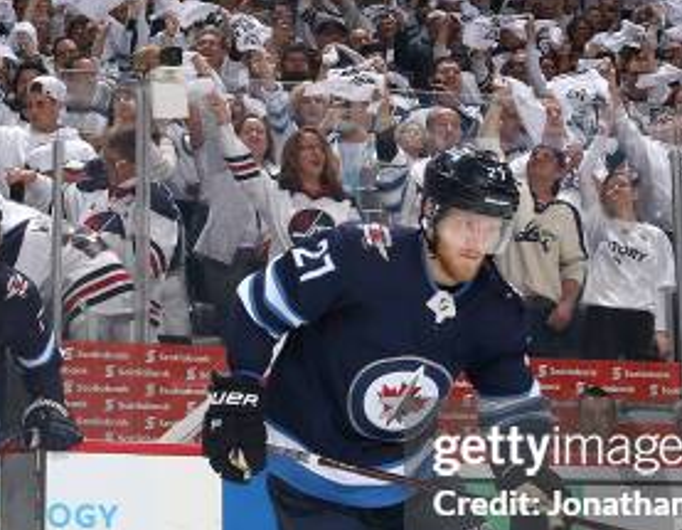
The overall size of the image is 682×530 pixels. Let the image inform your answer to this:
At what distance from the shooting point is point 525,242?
16265 mm

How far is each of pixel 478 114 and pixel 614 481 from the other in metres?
2.64

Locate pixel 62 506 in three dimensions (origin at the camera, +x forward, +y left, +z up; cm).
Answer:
(1384, 92, -80)

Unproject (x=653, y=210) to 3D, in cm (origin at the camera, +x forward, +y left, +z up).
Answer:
(1641, -122, 21)

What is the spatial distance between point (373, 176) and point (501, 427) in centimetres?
520

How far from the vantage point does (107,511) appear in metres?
13.9

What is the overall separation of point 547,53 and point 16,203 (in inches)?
486

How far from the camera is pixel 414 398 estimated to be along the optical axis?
11.3 m

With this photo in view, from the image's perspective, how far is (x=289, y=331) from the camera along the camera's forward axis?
11.4 meters

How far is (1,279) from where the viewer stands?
14193 mm

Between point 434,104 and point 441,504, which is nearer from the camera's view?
point 441,504

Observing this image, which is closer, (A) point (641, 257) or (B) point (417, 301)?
(B) point (417, 301)

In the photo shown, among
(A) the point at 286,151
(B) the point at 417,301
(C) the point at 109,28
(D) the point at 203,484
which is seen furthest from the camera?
(C) the point at 109,28

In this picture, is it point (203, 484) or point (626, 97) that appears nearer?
point (203, 484)

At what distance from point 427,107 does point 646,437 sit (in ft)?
7.93

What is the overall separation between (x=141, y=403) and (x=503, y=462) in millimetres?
3014

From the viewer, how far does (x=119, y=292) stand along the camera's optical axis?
15496 millimetres

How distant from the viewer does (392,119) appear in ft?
54.7

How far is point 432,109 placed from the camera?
1676 centimetres

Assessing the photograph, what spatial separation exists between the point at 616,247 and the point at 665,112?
36.7 inches

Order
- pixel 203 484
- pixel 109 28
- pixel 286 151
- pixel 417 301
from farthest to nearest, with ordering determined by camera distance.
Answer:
pixel 109 28, pixel 286 151, pixel 203 484, pixel 417 301

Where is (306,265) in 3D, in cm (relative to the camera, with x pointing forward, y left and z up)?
(1113, 9, 0)

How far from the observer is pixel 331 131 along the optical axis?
55.2 ft
